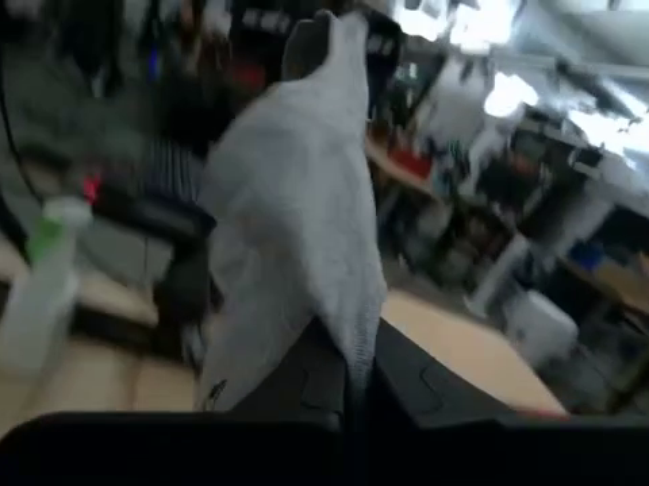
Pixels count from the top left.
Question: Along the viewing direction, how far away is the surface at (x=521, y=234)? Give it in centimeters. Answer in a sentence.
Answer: The estimated depth of the surface at (x=521, y=234) from the camera is 448 cm.

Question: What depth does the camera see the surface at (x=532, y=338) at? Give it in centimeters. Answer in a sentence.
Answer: The camera is separated from the surface at (x=532, y=338) by 370 cm.

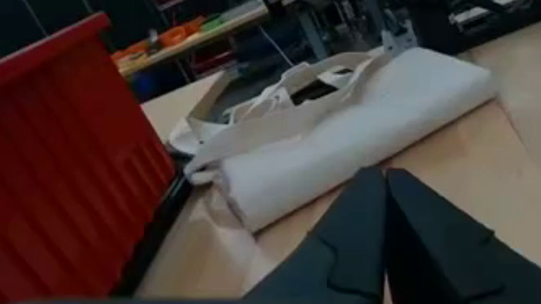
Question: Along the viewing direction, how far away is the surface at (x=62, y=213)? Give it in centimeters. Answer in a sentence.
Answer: The estimated depth of the surface at (x=62, y=213) from the camera is 45 cm.

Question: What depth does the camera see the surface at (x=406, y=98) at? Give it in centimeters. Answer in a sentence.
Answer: The camera is separated from the surface at (x=406, y=98) by 57 cm.

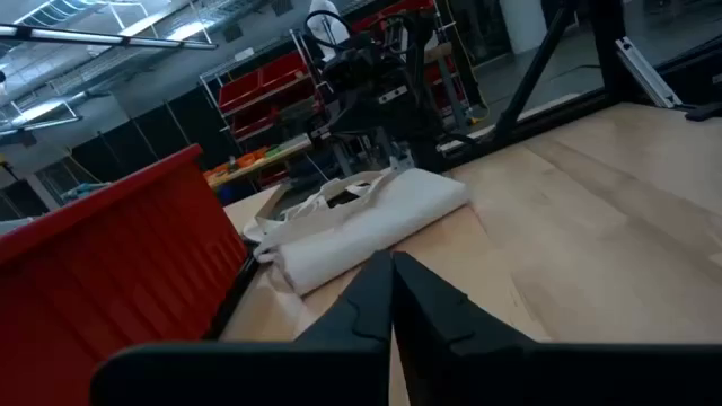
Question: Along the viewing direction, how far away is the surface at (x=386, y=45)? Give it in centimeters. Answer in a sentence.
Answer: The estimated depth of the surface at (x=386, y=45) from the camera is 70 cm.

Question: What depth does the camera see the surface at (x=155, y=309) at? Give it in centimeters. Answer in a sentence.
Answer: The camera is separated from the surface at (x=155, y=309) by 38 cm.

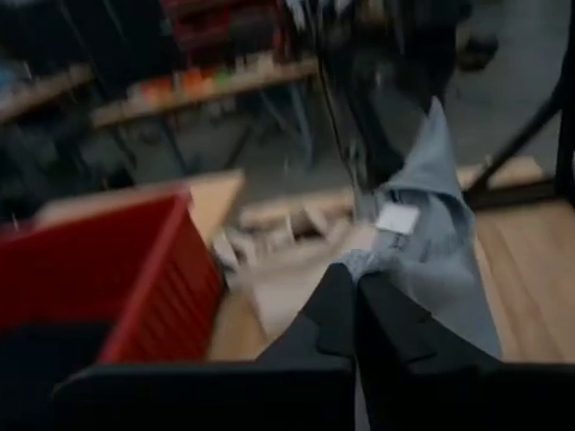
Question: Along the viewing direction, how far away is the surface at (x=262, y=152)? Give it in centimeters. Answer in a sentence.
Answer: The estimated depth of the surface at (x=262, y=152) from the camera is 353 cm.

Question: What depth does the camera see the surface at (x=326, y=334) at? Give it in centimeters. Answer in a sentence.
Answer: The camera is separated from the surface at (x=326, y=334) by 7 cm.

